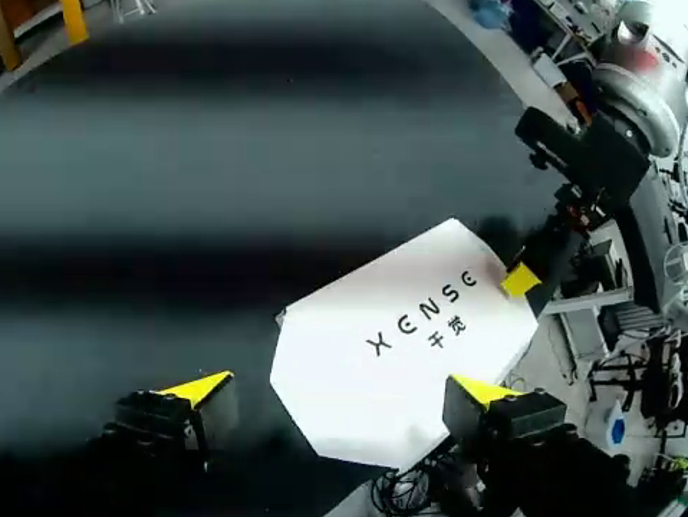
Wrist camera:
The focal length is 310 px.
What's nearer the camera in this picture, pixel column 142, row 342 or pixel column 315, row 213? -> pixel column 142, row 342
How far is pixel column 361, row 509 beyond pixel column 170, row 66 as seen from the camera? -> 20.5 inches
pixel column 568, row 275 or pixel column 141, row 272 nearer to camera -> pixel column 141, row 272
